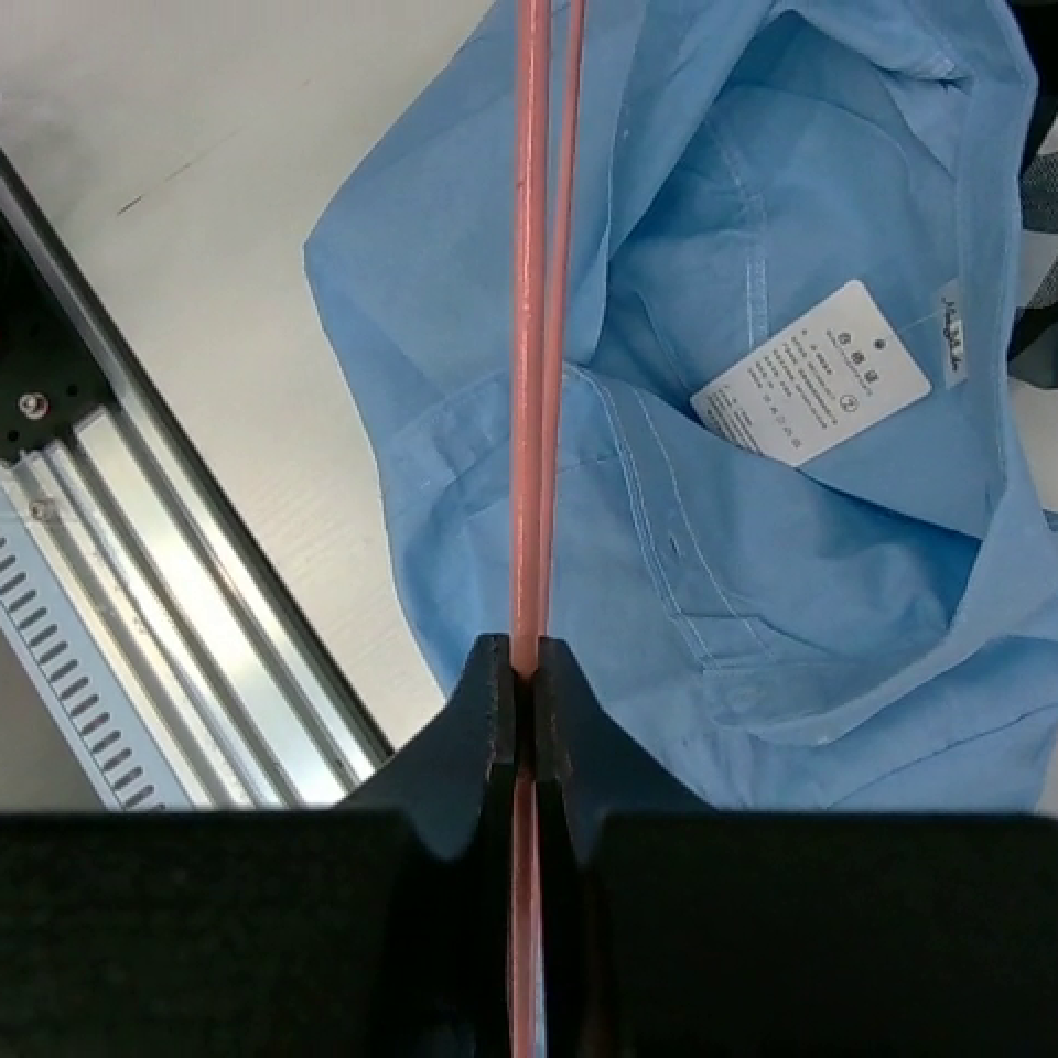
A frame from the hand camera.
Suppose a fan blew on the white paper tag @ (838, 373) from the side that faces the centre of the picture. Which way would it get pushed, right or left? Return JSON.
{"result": "right"}
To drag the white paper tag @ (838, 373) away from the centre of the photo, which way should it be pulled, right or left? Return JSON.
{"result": "right"}
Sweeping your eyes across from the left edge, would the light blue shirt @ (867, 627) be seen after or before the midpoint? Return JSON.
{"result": "after"}
